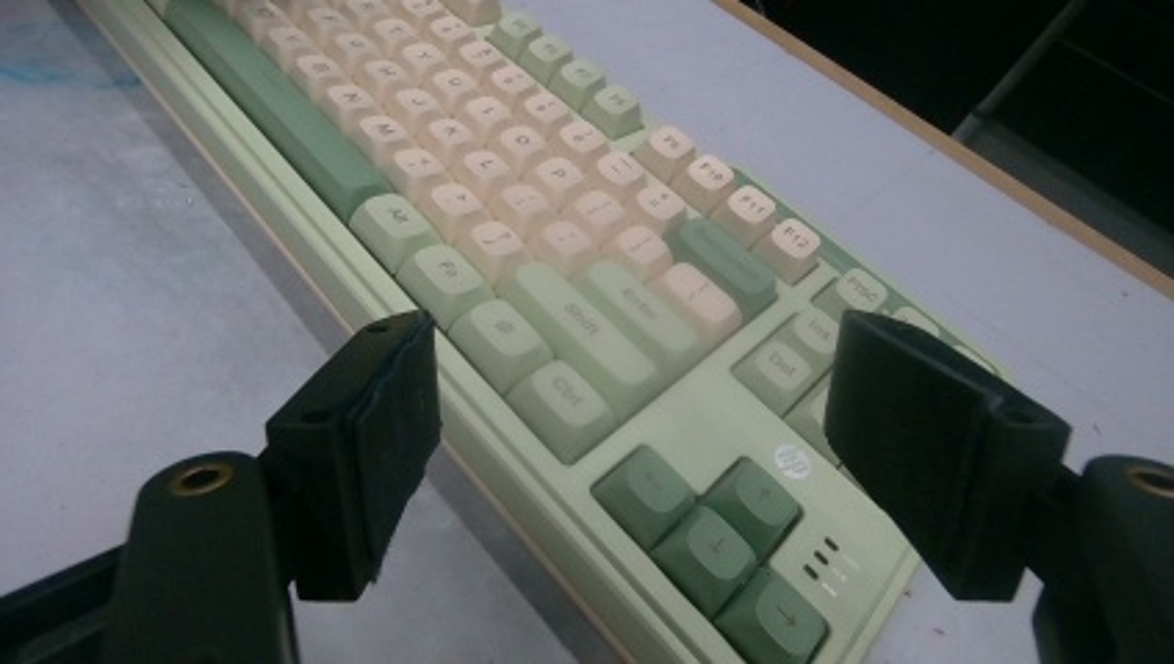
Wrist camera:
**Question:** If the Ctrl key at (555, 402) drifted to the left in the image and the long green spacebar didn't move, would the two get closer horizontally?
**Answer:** yes

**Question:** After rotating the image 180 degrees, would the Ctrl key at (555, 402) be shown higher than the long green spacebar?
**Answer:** yes

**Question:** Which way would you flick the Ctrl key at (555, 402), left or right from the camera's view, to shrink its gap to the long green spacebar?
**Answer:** left

